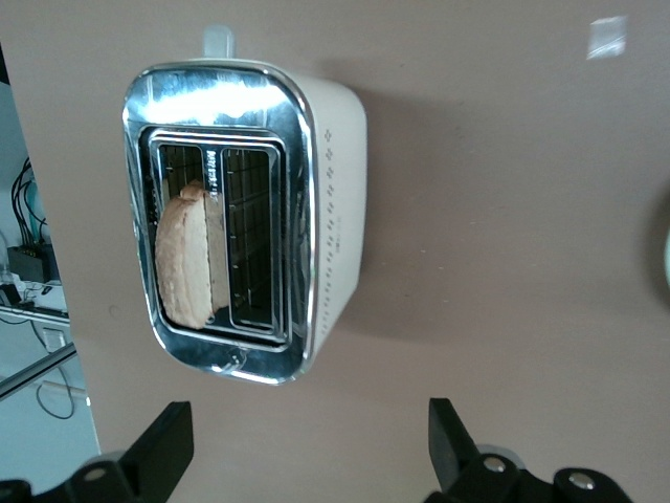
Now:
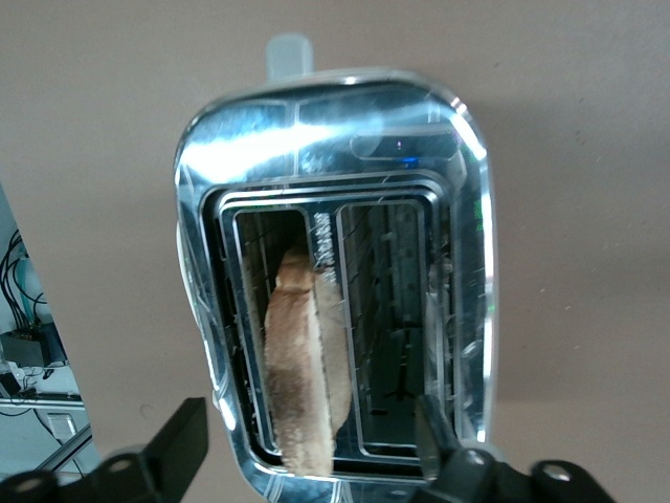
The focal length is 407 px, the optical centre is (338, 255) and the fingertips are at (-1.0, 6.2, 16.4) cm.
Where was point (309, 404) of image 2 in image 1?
[180, 268]
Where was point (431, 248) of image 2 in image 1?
[276, 183]
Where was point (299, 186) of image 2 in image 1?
[198, 131]
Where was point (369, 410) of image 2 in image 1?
[249, 303]
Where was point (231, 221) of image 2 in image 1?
[156, 149]
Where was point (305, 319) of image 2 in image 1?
[184, 214]
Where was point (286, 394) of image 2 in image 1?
[165, 258]
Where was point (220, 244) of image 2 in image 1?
[149, 164]
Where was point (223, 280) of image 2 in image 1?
[151, 190]
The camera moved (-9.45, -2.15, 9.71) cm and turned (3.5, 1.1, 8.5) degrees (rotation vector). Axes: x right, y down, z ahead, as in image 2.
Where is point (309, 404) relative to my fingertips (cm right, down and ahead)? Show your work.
Match in image 1: (180, 268)
Lens distortion: small
Corrected for the turn = (180, 268) rotated by (-3.5, -1.1, -8.5) degrees = (176, 317)
Disparity in x = 176 - 309 = -133 px
Pixels from centre = 176 - 338 = -162 px
Depth = (focal length * move right - pixels from centre * move ahead) / disparity = (407 * (-9.45) - (-162) * 9.71) / (-133) = (-3846.15 - (-1573.02)) / (-133) = -2273.13 / (-133) = 17.1 cm
Right of the camera = (x - centre x) * depth / focal length = (309 - 338) * 17.1 / 407 = -1.2 cm
Down from the camera = (y - centre y) * depth / focal length = (404 - 255) * 17.1 / 407 = 6.3 cm
From the fingertips = (right, down, depth) - fingertips = (-1.2, 6.3, 17.1) - (-1.0, 6.2, 16.4) = (-0.2, 0.1, 0.7) cm
Is that point where the fingertips would close? maybe
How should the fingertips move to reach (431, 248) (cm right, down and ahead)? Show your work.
Match in image 1: (276, 183)
Lens distortion: small
Corrected for the turn = (276, 183) rotated by (-3.5, -1.1, -8.5) degrees = (260, 219)
Disparity in x = 260 - 431 = -171 px
Pixels from centre = 260 - 338 = -78 px
Depth = (focal length * move right - pixels from centre * move ahead) / disparity = (407 * (-9.45) - (-78) * 9.71) / (-171) = (-3846.15 - (-757.38)) / (-171) = -3088.77 / (-171) = 18.1 cm
Right of the camera = (x - centre x) * depth / focal length = (431 - 338) * 18.1 / 407 = 4.1 cm
Down from the camera = (y - centre y) * depth / focal length = (248 - 255) * 18.1 / 407 = -0.3 cm
From the fingertips = (right, down, depth) - fingertips = (4.1, -0.3, 18.1) - (-1.0, 6.2, 16.4) = (5.1, -6.5, 1.7) cm
Is that point where the fingertips would close? no
